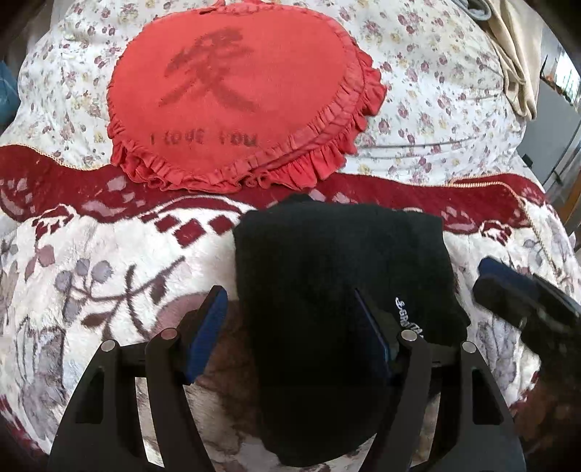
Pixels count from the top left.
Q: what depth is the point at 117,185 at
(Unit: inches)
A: 8.6 inches, roughly.
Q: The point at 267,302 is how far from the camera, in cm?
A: It's about 13.9 centimeters away.
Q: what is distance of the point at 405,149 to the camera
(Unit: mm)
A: Estimated at 378 millimeters.
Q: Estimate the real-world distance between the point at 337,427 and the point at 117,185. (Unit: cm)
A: They're about 32.8 centimeters apart.
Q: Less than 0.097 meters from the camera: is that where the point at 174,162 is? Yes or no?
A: No.
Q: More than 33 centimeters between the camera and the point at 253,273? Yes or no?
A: No.
